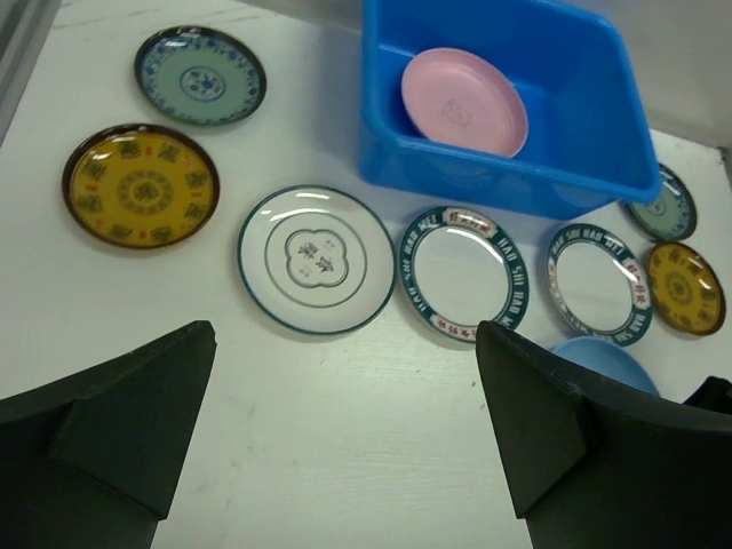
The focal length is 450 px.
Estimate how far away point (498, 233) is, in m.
0.591
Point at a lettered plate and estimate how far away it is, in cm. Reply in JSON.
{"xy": [461, 265], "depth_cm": 56.6}
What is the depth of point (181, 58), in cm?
53.9
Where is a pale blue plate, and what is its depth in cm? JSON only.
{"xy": [197, 73], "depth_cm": 54.1}
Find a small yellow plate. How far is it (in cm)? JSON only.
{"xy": [141, 182], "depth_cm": 47.3}
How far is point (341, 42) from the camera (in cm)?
63.9
